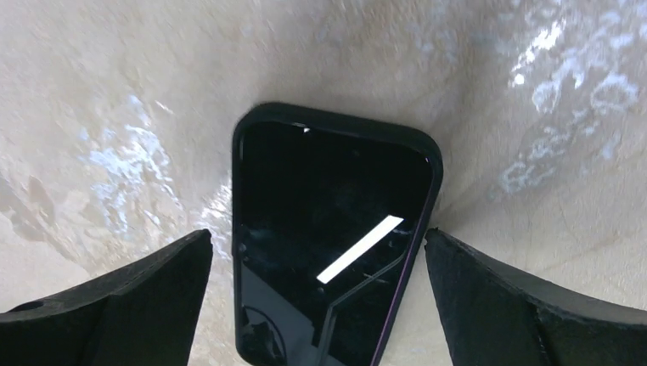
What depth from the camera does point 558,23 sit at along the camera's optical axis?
10.7cm

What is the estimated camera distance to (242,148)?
13.5 cm

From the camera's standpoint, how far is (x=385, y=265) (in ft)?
0.498

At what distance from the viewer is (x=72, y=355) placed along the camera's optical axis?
6.5 cm

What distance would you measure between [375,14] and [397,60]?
1.6 cm

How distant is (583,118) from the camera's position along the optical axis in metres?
0.118

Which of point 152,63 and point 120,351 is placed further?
point 152,63

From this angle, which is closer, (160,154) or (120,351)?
(120,351)

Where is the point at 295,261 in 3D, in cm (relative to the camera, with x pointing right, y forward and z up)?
(-1.2, 15.7, -3.4)

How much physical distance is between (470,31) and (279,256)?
0.360ft

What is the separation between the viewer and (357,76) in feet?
0.407

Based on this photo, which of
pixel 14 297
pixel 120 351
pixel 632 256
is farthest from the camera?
pixel 14 297

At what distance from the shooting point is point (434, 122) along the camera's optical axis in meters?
0.128

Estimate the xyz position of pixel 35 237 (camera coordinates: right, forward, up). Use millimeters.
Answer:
(-157, 196, -30)

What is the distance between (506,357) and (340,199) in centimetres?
7.4

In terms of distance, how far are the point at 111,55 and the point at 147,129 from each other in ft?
0.096

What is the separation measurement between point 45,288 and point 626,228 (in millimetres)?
298

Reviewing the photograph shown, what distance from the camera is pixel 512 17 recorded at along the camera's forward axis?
108mm

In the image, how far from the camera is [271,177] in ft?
0.459

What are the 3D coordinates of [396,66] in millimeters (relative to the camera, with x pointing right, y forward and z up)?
(23, 120, 38)

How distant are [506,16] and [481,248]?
0.087 m

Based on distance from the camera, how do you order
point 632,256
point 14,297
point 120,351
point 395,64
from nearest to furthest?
point 120,351 < point 395,64 < point 632,256 < point 14,297

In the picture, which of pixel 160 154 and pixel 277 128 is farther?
pixel 160 154
